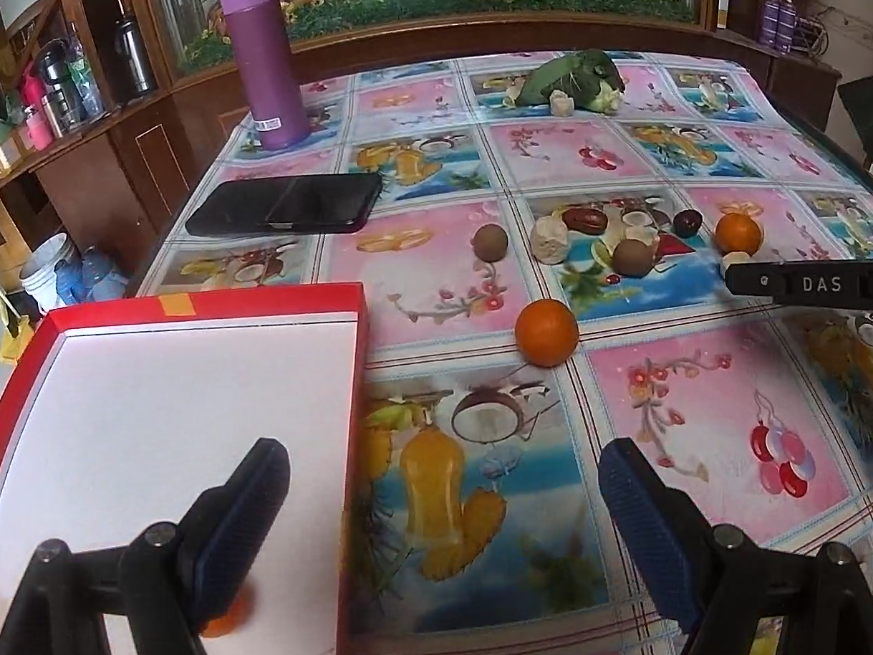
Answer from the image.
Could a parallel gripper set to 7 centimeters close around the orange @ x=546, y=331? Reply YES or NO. YES.
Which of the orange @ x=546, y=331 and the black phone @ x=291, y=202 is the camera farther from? black phone
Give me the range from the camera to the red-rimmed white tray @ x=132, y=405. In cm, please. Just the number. 21.4
